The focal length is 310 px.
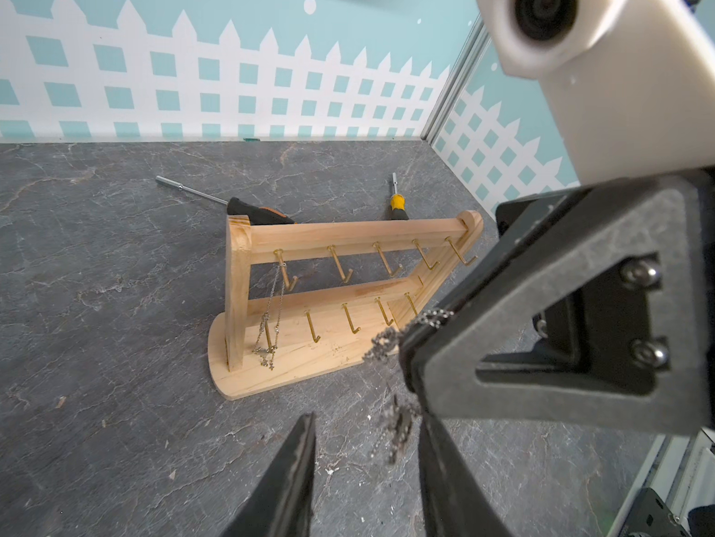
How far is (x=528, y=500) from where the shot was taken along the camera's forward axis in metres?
0.35

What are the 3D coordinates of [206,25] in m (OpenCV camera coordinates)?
(-0.214, -0.322, 0.435)

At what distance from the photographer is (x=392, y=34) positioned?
58.5 cm

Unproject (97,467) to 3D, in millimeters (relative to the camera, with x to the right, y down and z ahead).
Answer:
(-207, 148, 255)

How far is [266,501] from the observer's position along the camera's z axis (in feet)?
0.21

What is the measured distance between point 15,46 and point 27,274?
0.852 ft

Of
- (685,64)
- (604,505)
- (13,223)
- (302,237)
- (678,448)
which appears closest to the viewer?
(685,64)

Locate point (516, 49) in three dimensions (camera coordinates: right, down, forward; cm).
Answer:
(5.0, -6.4, 9.3)

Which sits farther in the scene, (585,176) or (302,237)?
(302,237)

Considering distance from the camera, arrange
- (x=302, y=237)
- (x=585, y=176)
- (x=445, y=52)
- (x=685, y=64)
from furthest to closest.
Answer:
1. (x=445, y=52)
2. (x=302, y=237)
3. (x=585, y=176)
4. (x=685, y=64)

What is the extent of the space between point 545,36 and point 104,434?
37.6 centimetres

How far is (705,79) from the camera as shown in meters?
0.07

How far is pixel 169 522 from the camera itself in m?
0.25

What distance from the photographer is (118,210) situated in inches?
15.25

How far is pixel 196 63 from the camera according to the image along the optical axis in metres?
0.46

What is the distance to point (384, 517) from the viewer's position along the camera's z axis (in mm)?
297

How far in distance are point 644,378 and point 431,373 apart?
6.1cm

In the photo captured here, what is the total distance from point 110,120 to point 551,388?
2.007 feet

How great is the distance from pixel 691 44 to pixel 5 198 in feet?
1.80

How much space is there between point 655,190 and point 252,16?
553 millimetres

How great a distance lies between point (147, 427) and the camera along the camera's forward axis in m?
0.28

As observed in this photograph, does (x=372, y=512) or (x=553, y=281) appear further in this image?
(x=372, y=512)

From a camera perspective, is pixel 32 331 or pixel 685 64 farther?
pixel 32 331
